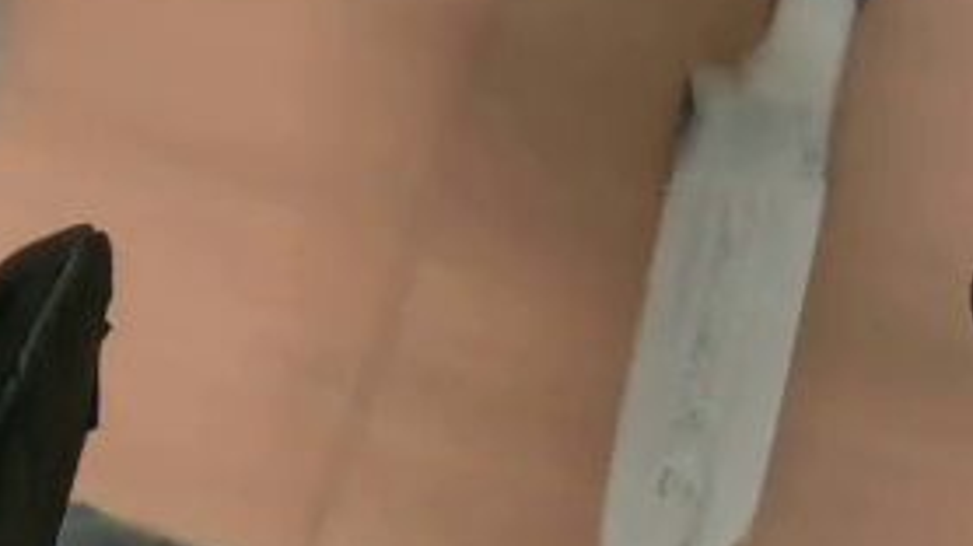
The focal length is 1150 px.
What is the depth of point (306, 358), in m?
0.342
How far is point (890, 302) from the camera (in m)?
0.332
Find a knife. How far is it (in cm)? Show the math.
Location: (747, 334)
Opposite edges: (668, 177), (822, 209)
Span in pixels = sqrt((822 - 668)^2 + (209 - 177)^2) = 157 px
Actual span ≈ 4.5 cm
Distance from the camera = focal length * actual span / span in pixels = 1150 * 4.5 / 157 = 33.0 cm
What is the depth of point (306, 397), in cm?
33.9
